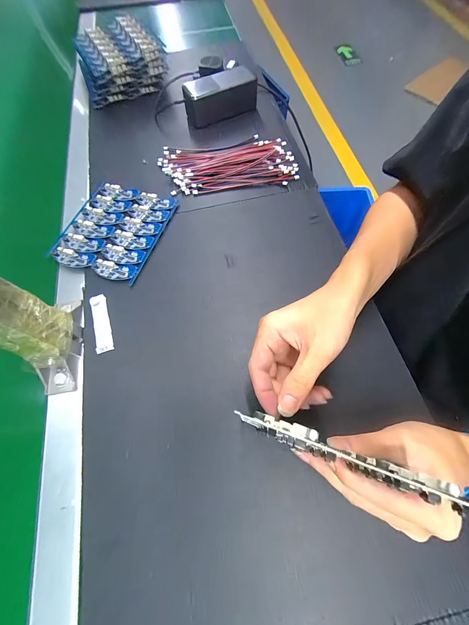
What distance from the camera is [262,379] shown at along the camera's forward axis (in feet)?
0.738

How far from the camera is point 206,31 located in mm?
606

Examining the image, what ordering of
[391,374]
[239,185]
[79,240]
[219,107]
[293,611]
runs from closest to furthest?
[293,611], [391,374], [79,240], [239,185], [219,107]

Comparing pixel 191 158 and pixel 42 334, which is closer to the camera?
pixel 42 334

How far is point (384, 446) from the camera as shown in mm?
198

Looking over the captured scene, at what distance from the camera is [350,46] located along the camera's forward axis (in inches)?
68.41

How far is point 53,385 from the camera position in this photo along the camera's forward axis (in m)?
0.294

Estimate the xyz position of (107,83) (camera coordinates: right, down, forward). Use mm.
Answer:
(-226, -407, 462)

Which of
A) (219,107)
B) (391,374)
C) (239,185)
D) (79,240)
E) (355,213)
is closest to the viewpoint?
(391,374)

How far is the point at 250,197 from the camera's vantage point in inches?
16.10

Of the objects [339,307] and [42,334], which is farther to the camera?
[42,334]

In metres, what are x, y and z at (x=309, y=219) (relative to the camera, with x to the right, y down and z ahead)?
(0.112, -0.138, 0.384)

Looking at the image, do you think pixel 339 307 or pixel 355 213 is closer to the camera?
pixel 339 307

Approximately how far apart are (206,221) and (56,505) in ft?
1.256

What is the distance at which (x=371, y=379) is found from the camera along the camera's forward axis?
0.316 metres

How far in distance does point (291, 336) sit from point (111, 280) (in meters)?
0.257

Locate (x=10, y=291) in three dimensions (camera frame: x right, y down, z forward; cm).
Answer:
(-19.4, -1.8, 22.5)

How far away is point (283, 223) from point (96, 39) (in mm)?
490

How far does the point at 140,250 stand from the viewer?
364 mm

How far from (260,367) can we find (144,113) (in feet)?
1.995

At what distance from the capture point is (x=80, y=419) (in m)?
0.290

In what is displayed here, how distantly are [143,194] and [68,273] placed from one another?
0.161 meters

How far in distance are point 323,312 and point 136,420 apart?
24.8 cm
